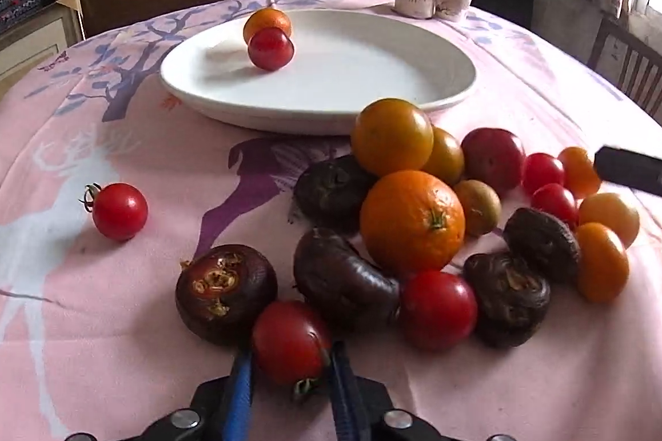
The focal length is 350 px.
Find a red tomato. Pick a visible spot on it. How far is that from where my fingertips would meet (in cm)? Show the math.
Where the fingertips would meet: pixel (289, 359), depth ≈ 13.1 cm
Red tomato: pixel (291, 341), depth ≈ 10.9 cm
Ahead = object depth − fingertip depth = 10.9 − 13.1 = -2.2 cm
Right of the fingertips ≈ 0.1 cm
Down from the fingertips ≈ -1.2 cm
Distance = √(ahead² + right² + down²) = √((-2.2)² + 0.1² + (-1.2)²) = 2.5 cm
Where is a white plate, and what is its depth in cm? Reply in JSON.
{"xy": [410, 80], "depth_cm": 25.5}
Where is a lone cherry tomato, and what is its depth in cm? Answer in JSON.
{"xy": [119, 209], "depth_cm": 15.8}
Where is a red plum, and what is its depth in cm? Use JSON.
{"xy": [271, 49], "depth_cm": 24.7}
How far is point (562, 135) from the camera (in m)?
0.222
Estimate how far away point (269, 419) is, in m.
0.117
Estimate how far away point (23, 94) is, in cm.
34.2
